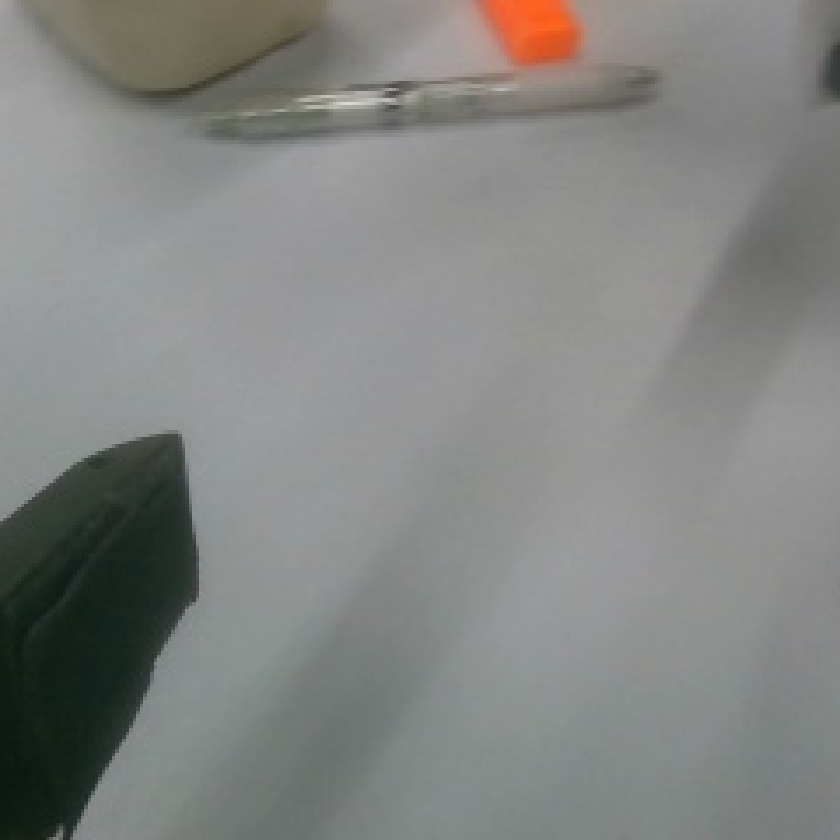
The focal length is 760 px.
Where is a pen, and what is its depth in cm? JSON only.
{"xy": [432, 103], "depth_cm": 22.7}
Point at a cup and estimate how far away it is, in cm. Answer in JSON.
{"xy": [176, 36], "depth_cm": 20.3}
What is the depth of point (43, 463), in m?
0.166
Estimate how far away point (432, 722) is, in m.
0.151
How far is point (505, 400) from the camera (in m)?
0.189
